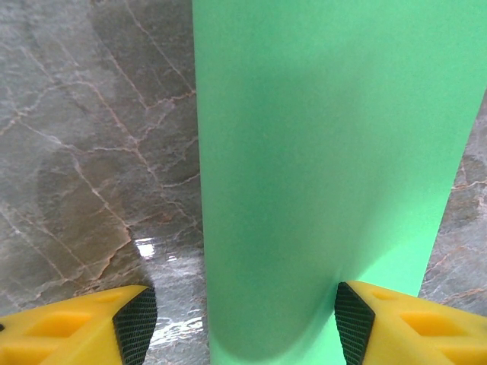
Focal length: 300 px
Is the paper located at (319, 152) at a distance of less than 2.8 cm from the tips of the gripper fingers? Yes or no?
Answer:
No
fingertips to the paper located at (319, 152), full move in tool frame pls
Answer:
2.0 cm to the right, then 4.4 cm up, then 0.7 cm forward
